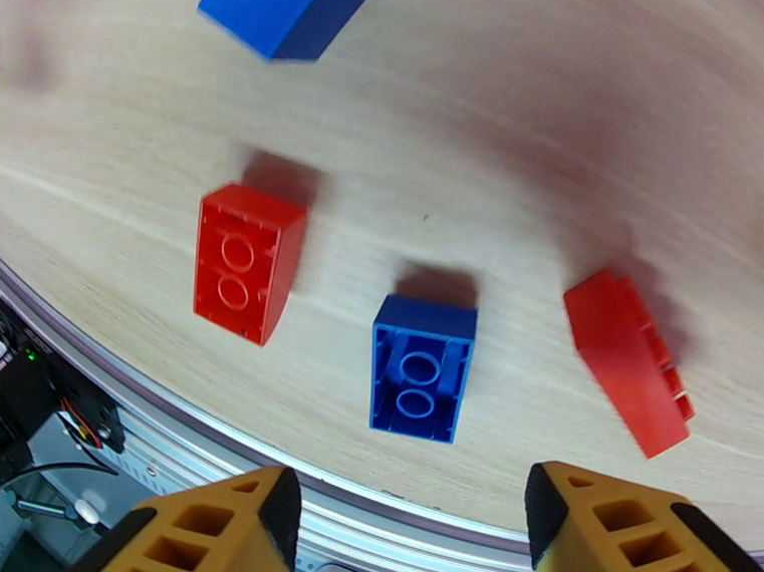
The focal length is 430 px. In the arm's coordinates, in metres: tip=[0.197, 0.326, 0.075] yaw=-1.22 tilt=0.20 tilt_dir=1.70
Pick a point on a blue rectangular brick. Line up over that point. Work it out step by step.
Blue rectangular brick: pixel (425, 367)
Going straight down, the gripper lands at: (445, 366)
Error right in the picture: about -0.007 m
Error up in the picture: about -0.003 m
Picture right, in the arm's axes = (cos(yaw), sin(yaw)) = (cos(-1.22), sin(-1.22)) = (0.344, -0.939)
Picture up, in the arm's axes = (-sin(yaw), cos(yaw)) = (0.939, 0.344)
Move = error right * picture right + error up * picture up = -0.007 * (0.344, -0.939) + (-0.003) * (0.939, 0.344) = (-0.005, 0.006) m
New position = tip + move = (0.197, 0.326) + (-0.005, 0.006) = (0.192, 0.332) m
Length of the move = sqrt((-0.005)^2 + 0.006^2) = 0.008 m
Lined up already (within 0.02 m)? 0.008 < 0.02, so yes
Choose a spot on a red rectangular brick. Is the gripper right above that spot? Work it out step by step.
Red rectangular brick: pixel (248, 264)
Going straight down, the gripper lands at: (445, 366)
Error right in the picture: about -0.064 m
Error up in the picture: about 0.032 m
Picture right, in the arm's axes = (cos(yaw), sin(yaw)) = (cos(-1.22), sin(-1.22)) = (0.344, -0.939)
Picture up, in the arm's axes = (-sin(yaw), cos(yaw)) = (0.939, 0.344)
Move = error right * picture right + error up * picture up = -0.064 * (0.344, -0.939) + 0.032 * (0.939, 0.344) = (0.008, 0.071) m
New position = tip + move = (0.197, 0.326) + (0.008, 0.071) = (0.205, 0.397) m
Length of the move = sqrt(0.008^2 + 0.071^2) = 0.071 m
Lined up (within 0.02 m)? 0.071 >= 0.02, so no
